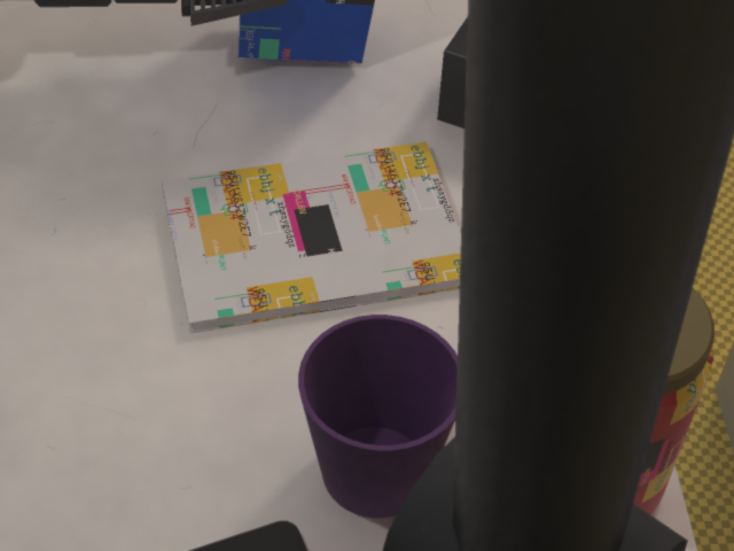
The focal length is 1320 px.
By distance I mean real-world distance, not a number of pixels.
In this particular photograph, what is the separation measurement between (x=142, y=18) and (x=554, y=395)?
719 millimetres

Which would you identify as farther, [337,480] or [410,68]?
[410,68]

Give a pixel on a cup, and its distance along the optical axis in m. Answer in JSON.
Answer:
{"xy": [377, 405], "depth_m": 0.774}

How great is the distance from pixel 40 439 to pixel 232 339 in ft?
0.44

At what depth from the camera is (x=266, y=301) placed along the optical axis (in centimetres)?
83.7

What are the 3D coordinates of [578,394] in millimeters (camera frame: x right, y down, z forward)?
(63, 36, 396)

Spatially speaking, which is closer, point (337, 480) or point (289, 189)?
point (337, 480)

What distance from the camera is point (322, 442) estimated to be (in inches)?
27.42

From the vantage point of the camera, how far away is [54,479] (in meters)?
0.76

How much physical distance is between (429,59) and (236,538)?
0.44 meters

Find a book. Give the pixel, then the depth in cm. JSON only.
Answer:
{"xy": [312, 235], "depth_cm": 87.5}

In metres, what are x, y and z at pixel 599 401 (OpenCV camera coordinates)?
(0.070, 0.038, 0.400)

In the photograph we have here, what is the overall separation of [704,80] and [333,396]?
480 mm

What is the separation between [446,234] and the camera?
2.885 feet

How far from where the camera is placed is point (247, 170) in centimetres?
91.3

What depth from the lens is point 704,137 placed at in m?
0.31

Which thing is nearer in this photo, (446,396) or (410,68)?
(446,396)

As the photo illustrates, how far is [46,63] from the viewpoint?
997mm

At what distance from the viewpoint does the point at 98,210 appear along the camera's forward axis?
899mm
